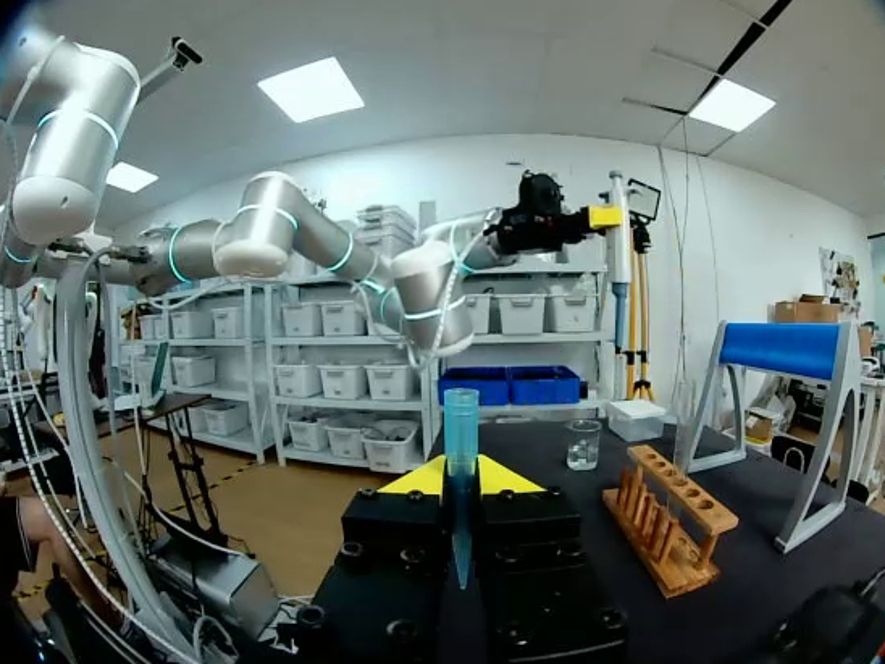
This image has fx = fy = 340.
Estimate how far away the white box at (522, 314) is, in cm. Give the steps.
Physical size ≈ 24.4 cm
Edge pixels: (501, 314), (543, 314)
Size in the image = 543 − 501 = 42 px
Distance = focal length × physical size ÷ size in the image = 340 × 24.4 ÷ 42 = 197.5 cm
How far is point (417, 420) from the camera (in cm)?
238.0
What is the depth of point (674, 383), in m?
2.446
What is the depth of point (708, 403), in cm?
47.5
